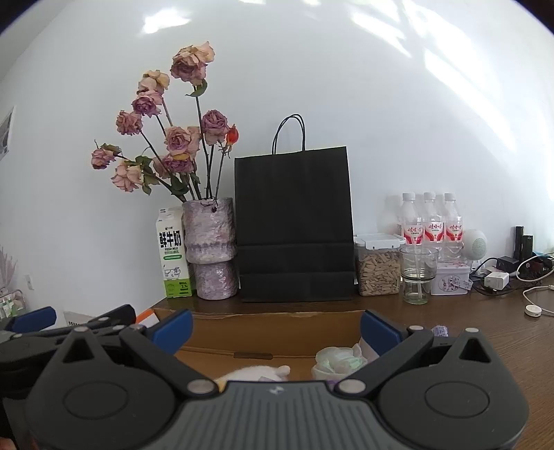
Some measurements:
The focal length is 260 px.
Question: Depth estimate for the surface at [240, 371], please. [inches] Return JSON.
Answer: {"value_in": 9.5}

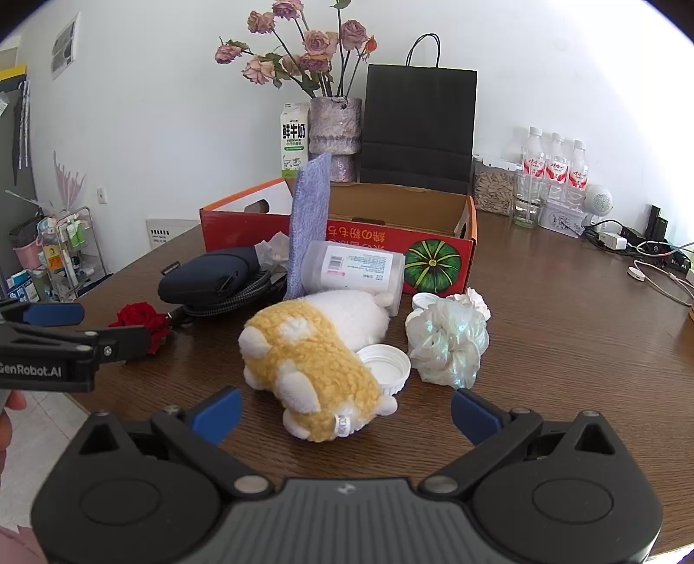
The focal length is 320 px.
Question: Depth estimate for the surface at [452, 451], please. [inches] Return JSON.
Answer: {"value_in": 7.2}

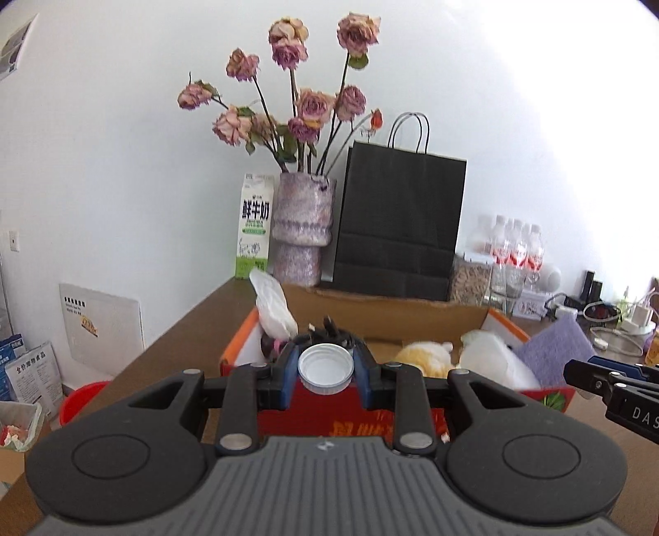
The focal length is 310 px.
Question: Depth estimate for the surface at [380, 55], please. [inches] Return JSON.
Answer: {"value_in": 24.8}

